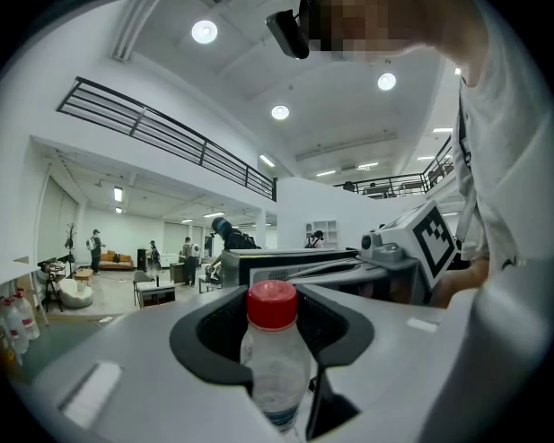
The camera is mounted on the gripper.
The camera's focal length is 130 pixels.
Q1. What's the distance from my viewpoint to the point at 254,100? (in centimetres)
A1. About 353.0 centimetres.

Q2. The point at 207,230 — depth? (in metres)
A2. It's roughly 6.204 metres from the lens.

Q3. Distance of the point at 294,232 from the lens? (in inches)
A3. The camera is 175.9 inches from the point at 294,232.

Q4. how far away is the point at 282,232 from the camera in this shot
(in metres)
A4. Looks like 4.676 metres.

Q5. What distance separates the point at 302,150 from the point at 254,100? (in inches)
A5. That's roughly 123.5 inches.

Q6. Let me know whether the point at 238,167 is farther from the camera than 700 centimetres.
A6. no

